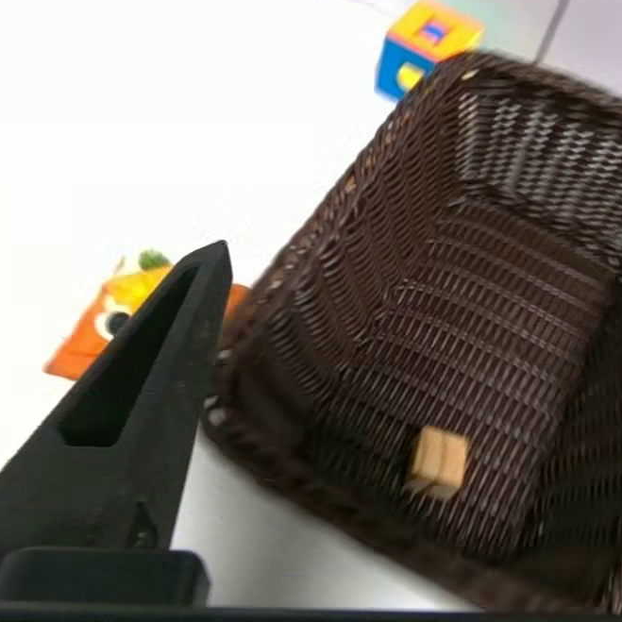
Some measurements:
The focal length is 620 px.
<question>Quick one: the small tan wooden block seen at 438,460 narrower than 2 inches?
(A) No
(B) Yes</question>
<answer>B</answer>
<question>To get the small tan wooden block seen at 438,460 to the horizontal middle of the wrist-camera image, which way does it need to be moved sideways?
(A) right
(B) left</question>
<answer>B</answer>
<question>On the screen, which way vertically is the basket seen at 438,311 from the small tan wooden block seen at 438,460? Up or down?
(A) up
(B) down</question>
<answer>A</answer>
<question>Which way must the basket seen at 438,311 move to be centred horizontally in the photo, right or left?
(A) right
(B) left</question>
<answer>B</answer>
